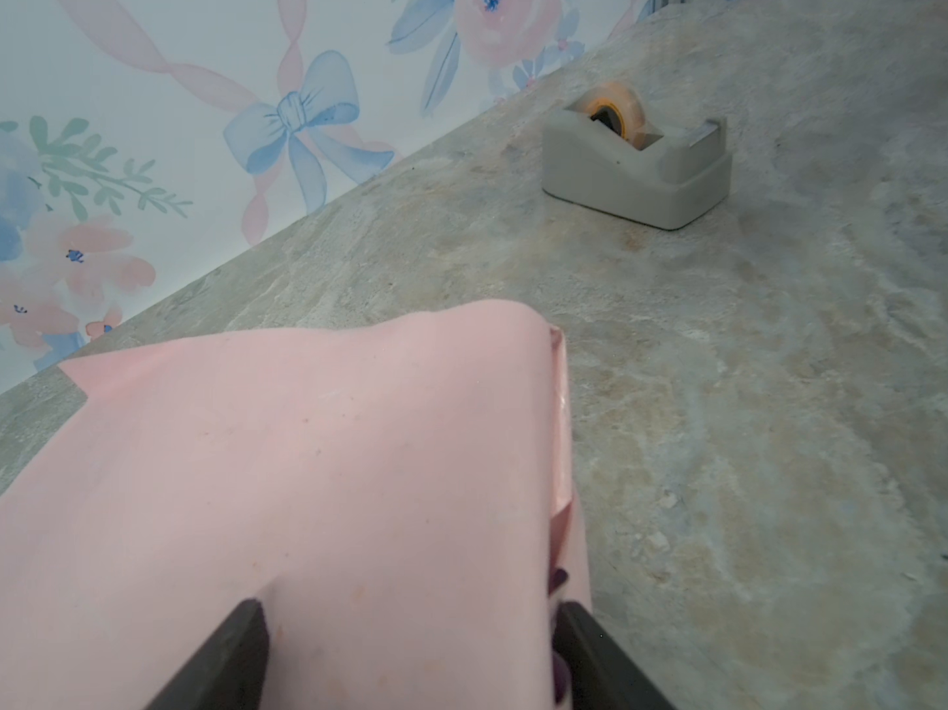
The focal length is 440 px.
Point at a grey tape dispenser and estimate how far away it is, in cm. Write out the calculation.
Position in the image: (636, 167)
Endpoints: (543, 126), (729, 183)
Size in the image = √((729 − 543)² + (183 − 126)²) = 195 px
Actual size ≈ 12.2 cm
Distance from the camera = focal length × actual size ÷ size in the image = 440 × 12.2 ÷ 195 = 27.5 cm
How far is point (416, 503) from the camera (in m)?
0.105
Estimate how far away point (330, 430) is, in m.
0.129
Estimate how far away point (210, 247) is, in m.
0.458
